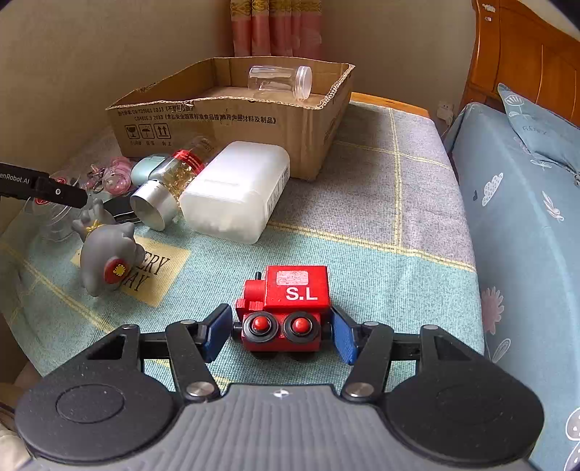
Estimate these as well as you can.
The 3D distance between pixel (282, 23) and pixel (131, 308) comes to 86.5 cm.
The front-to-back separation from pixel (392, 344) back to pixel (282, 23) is 53.6 cm.
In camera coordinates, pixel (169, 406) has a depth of 4.8 cm.
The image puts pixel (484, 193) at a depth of 67.6 cm.
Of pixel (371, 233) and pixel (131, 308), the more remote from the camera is pixel (371, 233).
